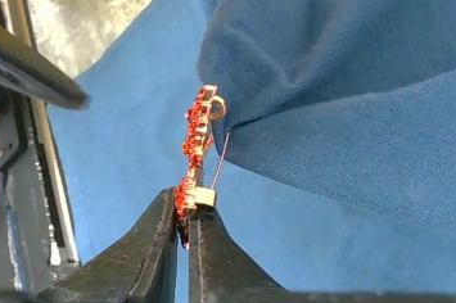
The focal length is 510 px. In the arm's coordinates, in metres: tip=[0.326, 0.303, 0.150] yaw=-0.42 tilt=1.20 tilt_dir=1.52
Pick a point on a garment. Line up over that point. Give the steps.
Garment: at (400, 27)
Spot straight below the gripper: (376, 215)
Offset right in the image ≈ 0.029 m
Offset up in the image ≈ 0.079 m
Image right, in the arm's axes = (cos(yaw), sin(yaw)) = (cos(-0.42), sin(-0.42)) = (0.913, -0.408)
Image up, in the arm's axes = (-sin(yaw), cos(yaw)) = (0.408, 0.913)
Move = offset right × image right + offset up × image up = 0.029 × (0.913, -0.408) + 0.079 × (0.408, 0.913) = (0.059, 0.060) m
Target = tip + move = (0.326, 0.303) + (0.059, 0.060) = (0.385, 0.363) m
Distance to move = √(0.059² + 0.060²) = 0.084 m
Already lined up (within 0.02 m)? 0.084 ≥ 0.02, so no
